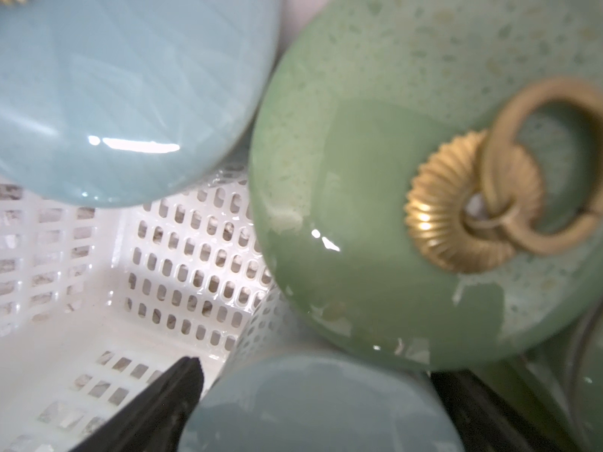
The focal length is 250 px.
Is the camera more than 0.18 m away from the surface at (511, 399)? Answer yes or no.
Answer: no
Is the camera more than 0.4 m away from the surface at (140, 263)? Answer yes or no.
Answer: no
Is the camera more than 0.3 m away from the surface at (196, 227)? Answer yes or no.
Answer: no
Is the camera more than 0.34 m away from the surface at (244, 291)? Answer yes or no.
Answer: no
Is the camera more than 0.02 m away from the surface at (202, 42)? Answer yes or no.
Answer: yes
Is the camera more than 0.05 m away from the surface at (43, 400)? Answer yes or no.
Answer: yes
